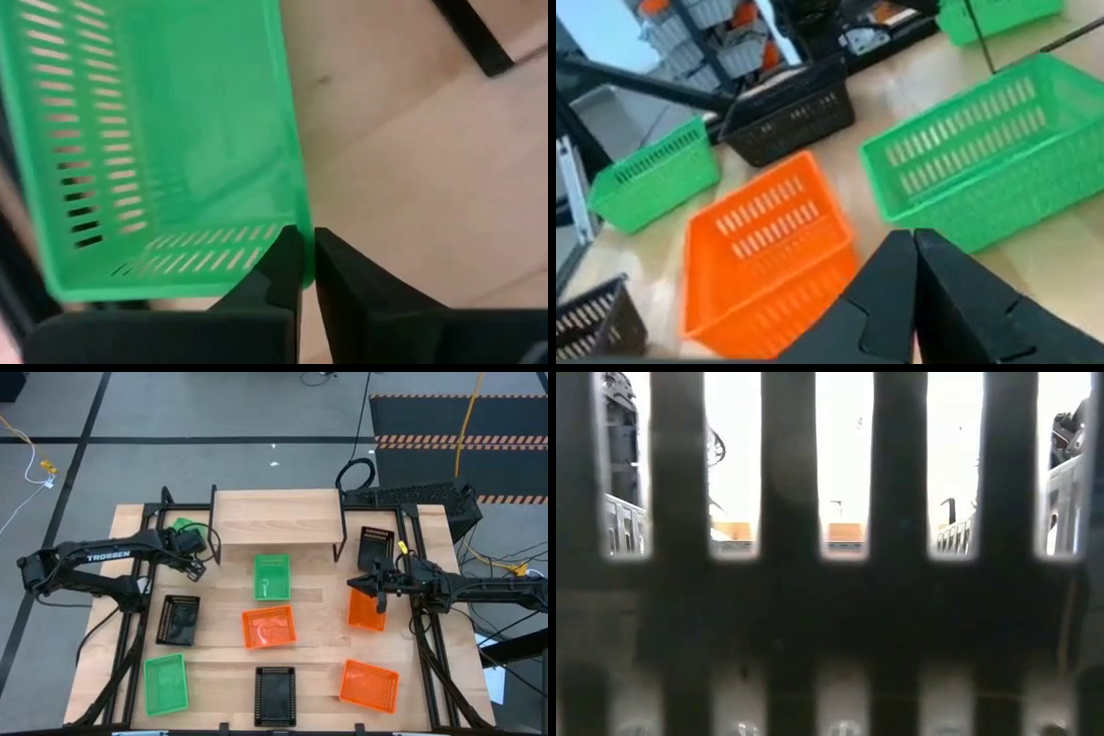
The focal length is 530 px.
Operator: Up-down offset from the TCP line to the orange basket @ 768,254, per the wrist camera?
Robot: Down 6.5 in.
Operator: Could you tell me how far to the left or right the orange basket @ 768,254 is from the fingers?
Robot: Left 3.2 in.
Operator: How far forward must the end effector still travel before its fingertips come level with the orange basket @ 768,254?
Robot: Roughly 10.6 in.
